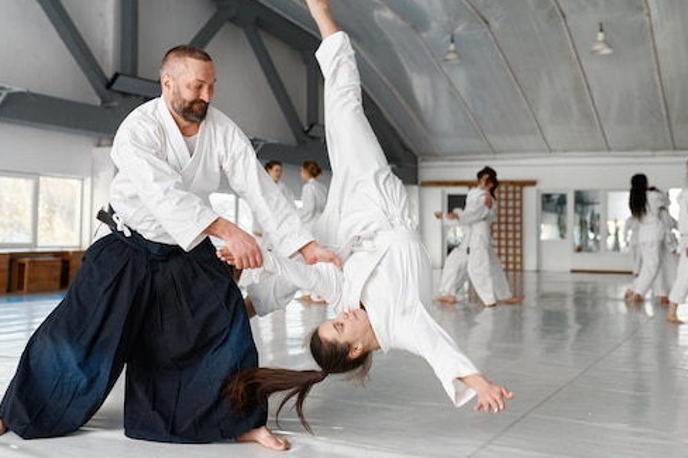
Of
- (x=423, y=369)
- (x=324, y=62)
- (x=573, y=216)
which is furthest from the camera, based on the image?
(x=573, y=216)

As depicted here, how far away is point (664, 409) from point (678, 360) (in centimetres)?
129

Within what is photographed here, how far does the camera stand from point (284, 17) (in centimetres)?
1342

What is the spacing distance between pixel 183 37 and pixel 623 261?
9689 mm

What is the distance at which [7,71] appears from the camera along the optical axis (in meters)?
8.81

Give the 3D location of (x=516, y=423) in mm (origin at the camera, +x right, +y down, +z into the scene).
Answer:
(631, 711, 2673)

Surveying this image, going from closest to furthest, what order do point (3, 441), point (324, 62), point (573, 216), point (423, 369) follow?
point (3, 441), point (324, 62), point (423, 369), point (573, 216)

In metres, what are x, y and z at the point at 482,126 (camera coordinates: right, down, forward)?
(2.78, -2.06, 14.58)

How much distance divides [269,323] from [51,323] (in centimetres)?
334

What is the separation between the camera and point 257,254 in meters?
2.13

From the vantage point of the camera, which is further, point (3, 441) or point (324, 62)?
point (324, 62)

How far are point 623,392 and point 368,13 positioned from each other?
9258 millimetres

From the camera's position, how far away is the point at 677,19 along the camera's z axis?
1035 centimetres

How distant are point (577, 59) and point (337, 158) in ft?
32.9

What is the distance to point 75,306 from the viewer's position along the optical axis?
7.82 feet

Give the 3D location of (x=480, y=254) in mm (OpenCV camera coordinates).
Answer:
(1372, 255, 7354)

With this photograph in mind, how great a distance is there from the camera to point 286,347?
4484 millimetres

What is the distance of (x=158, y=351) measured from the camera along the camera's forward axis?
95.7 inches

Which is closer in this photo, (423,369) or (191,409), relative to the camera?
(191,409)

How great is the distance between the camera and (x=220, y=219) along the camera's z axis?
2.20 meters

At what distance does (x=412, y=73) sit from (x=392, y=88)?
34.9 inches

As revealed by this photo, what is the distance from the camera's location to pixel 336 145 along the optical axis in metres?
2.82

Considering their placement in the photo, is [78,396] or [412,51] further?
[412,51]
